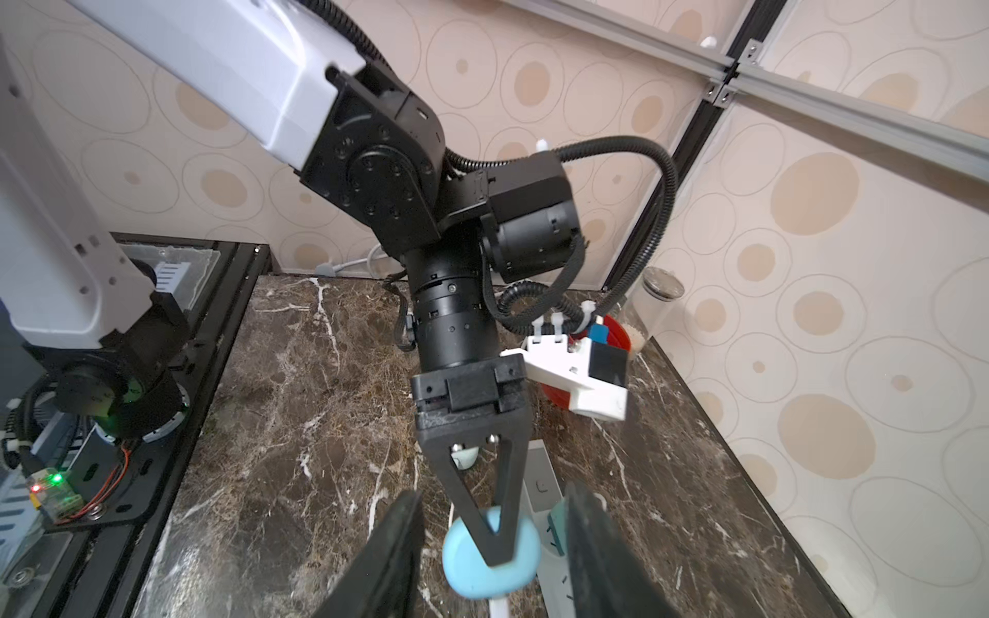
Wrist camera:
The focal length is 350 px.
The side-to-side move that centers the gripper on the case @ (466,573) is 1.6 centimetres to the left.
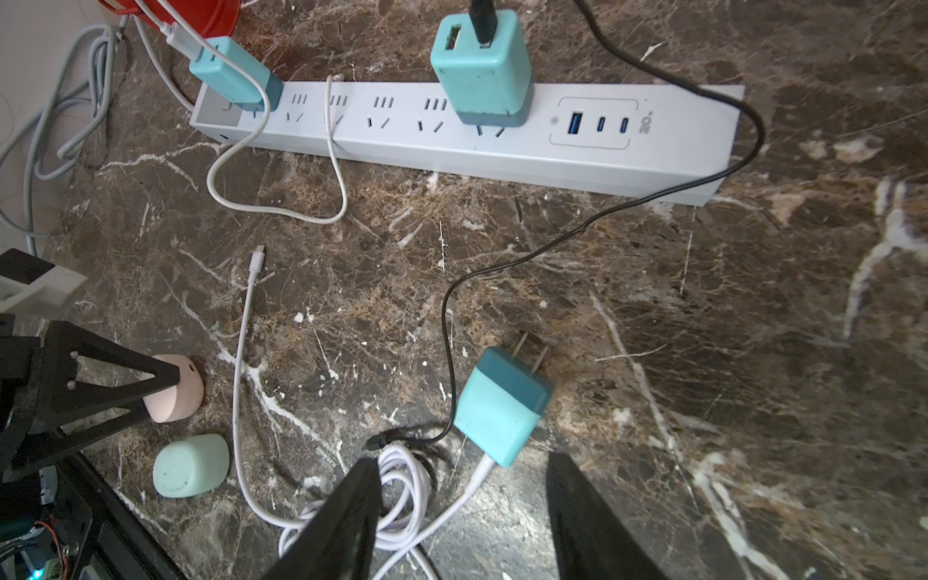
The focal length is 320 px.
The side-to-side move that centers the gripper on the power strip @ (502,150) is 2.1 centimetres to the right.
